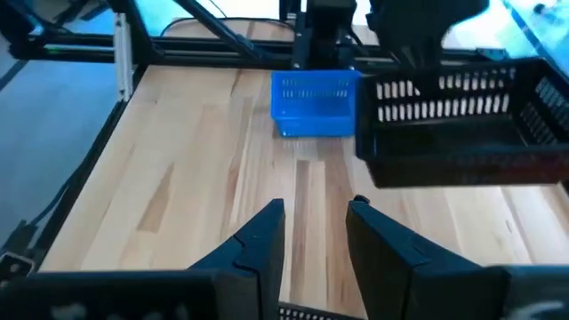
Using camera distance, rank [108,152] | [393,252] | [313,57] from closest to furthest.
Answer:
[393,252], [108,152], [313,57]

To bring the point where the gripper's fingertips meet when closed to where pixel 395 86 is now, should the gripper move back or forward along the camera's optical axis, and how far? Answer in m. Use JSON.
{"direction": "forward", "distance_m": 0.188}

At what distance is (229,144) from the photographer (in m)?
0.47

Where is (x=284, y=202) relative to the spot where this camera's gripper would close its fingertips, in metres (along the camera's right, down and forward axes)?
(-0.017, 0.040, 0.305)

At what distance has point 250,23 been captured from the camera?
0.68 m

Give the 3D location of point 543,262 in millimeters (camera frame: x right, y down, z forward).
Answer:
(323, 129, 362)

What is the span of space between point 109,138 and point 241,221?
0.905 ft

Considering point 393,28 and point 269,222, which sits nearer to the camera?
point 269,222

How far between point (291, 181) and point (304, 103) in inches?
6.57

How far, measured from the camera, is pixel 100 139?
0.47m

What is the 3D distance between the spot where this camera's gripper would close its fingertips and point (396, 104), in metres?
0.24

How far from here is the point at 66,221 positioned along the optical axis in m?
0.39

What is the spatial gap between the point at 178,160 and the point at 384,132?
12.32 inches

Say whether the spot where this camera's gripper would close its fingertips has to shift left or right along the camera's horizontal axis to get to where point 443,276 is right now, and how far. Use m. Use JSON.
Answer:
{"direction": "right", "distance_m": 0.018}

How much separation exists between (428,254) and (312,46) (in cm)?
55.6

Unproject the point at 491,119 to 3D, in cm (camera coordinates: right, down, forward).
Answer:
(20.9, -4.3, 29.5)

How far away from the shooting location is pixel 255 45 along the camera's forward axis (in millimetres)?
567

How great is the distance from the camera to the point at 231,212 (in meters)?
0.40

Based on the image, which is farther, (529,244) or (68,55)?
(68,55)

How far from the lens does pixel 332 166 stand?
449 mm

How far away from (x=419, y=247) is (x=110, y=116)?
56.5cm

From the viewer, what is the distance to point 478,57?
587 mm

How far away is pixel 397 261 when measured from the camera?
0.07 meters

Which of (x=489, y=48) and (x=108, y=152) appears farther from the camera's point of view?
(x=489, y=48)

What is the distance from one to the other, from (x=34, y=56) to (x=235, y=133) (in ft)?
1.61

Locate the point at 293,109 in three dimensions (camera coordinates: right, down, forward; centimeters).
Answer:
(0.8, -9.3, 52.1)

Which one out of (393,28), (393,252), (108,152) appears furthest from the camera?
(108,152)
